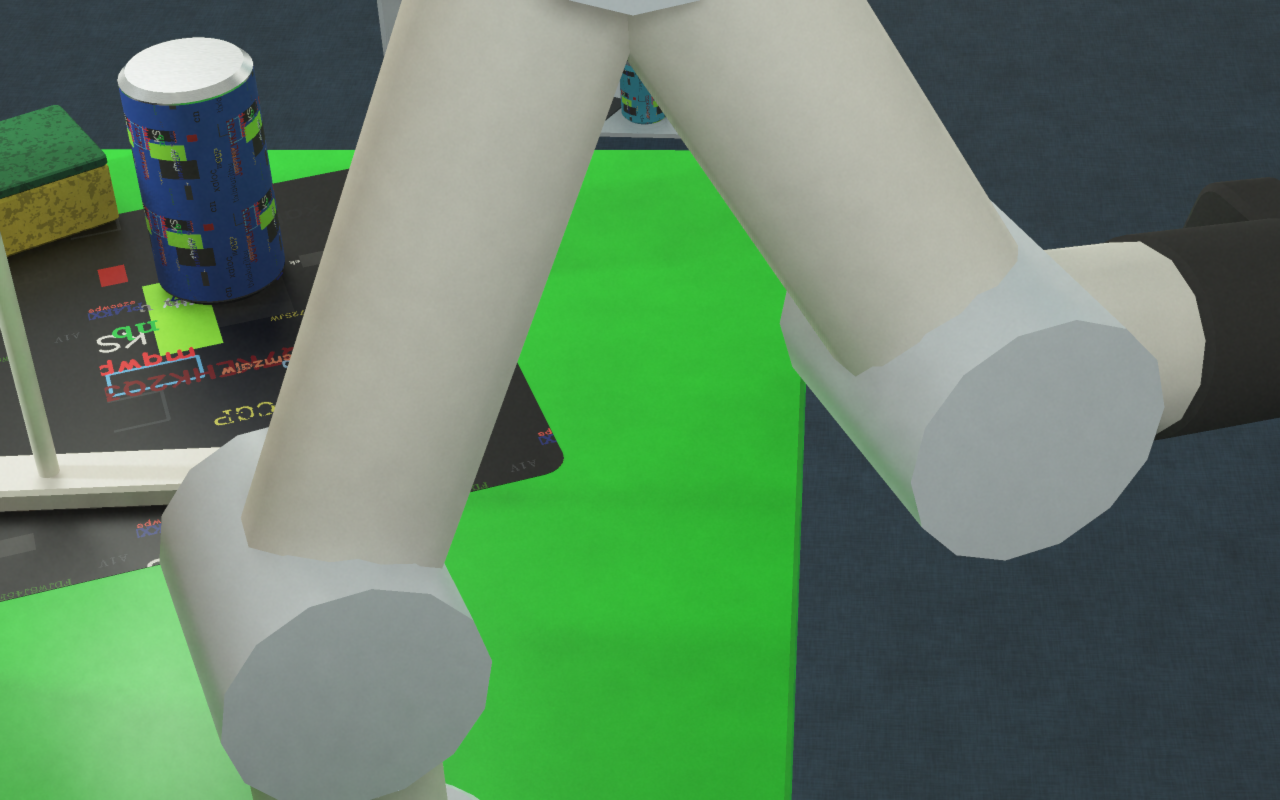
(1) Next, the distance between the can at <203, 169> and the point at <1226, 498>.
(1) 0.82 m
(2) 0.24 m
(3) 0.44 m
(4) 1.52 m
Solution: (4)
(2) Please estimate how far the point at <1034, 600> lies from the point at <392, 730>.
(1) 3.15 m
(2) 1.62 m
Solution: (2)
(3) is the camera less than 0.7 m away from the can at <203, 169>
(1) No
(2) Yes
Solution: (1)
